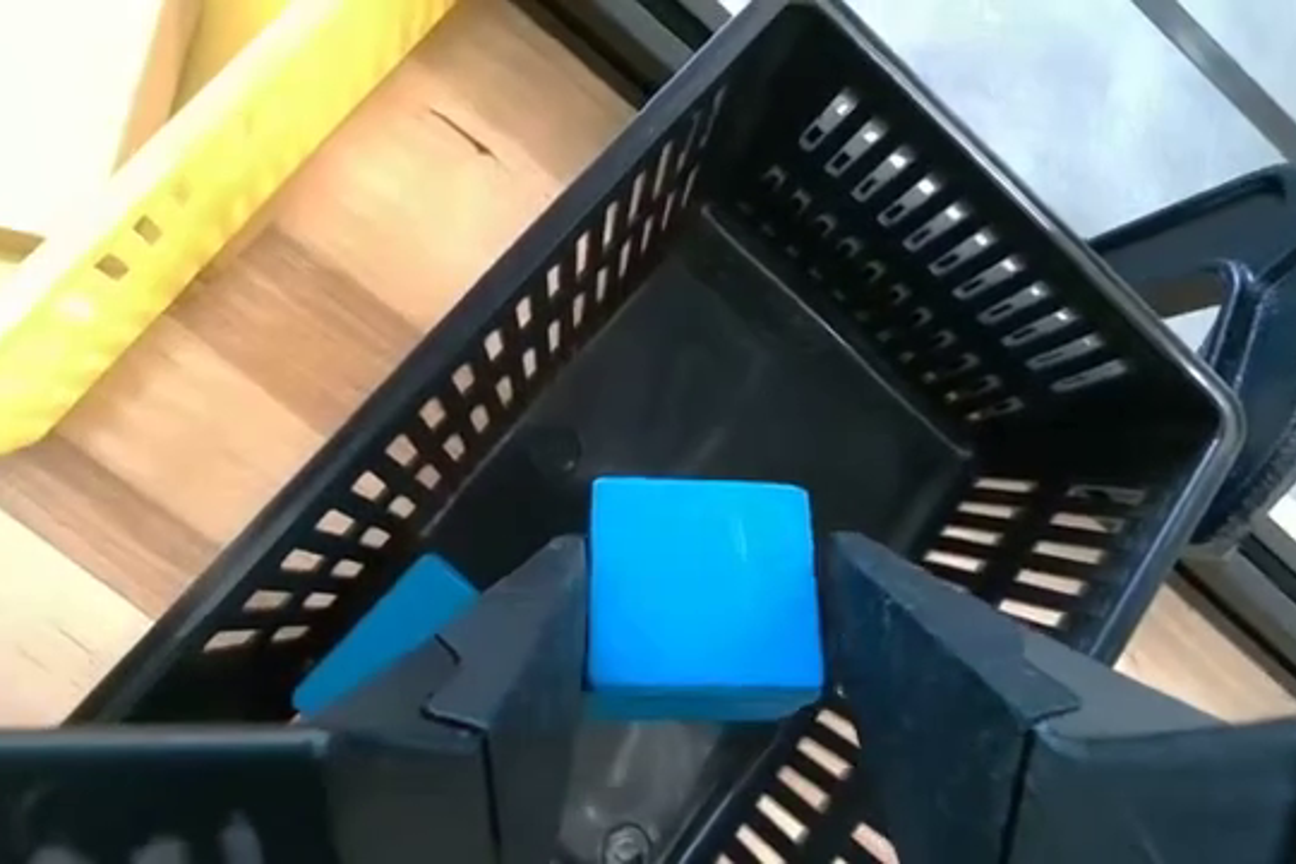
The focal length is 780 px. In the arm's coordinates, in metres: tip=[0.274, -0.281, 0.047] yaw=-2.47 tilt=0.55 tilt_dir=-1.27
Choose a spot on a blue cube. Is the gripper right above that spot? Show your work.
Blue cube: pixel (702, 591)
Going straight down, the gripper lands at: (711, 566)
Gap right in the picture ~ -0.005 m
Gap up in the picture ~ -0.003 m
Picture right, in the arm's axes = (cos(yaw), sin(yaw)) = (cos(-2.47), sin(-2.47)) = (-0.783, -0.622)
Picture up, in the arm's axes = (-sin(yaw), cos(yaw)) = (0.622, -0.783)
Move = gap right * picture right + gap up * picture up = -0.005 * (-0.783, -0.622) + (-0.003) * (0.622, -0.783) = (0.002, 0.005) m
New position = tip + move = (0.274, -0.281) + (0.002, 0.005) = (0.276, -0.276) m
Distance to move = sqrt(0.002**2 + 0.005**2) = 0.005 m
Lined up (within 0.02 m)? 0.005 < 0.02, so yes
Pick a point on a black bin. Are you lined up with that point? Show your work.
Black bin: pixel (987, 361)
Going straight down, the gripper lands at: (711, 566)
Gap right in the picture ~ 0.069 m
Gap up in the picture ~ 0.041 m
Picture right, in the arm's axes = (cos(yaw), sin(yaw)) = (cos(-2.47), sin(-2.47)) = (-0.783, -0.622)
Picture up, in the arm's axes = (-sin(yaw), cos(yaw)) = (0.622, -0.783)
Move = gap right * picture right + gap up * picture up = 0.069 * (-0.783, -0.622) + 0.041 * (0.622, -0.783) = (-0.029, -0.075) m
New position = tip + move = (0.274, -0.281) + (-0.029, -0.075) = (0.245, -0.356) m
Distance to move = sqrt((-0.029)**2 + (-0.075)**2) = 0.080 m
Lined up (within 0.02 m)? 0.080 >= 0.02, so no
